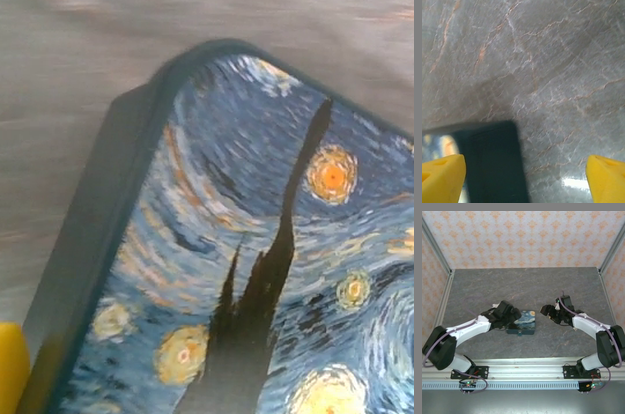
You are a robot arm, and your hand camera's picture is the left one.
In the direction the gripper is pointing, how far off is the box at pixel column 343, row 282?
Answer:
Roughly 1.0 cm.
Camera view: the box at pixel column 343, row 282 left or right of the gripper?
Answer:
Right.
